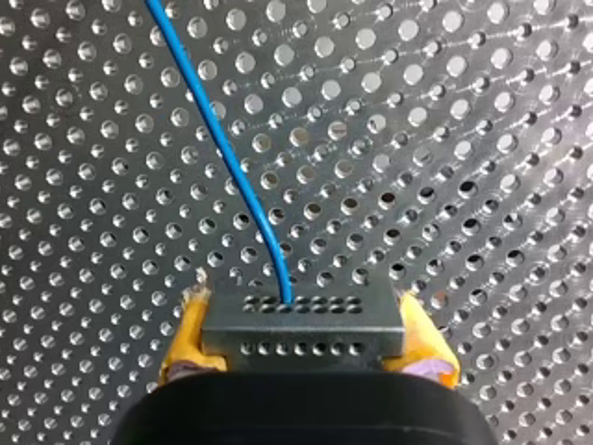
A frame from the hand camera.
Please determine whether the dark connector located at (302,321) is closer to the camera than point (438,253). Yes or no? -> yes
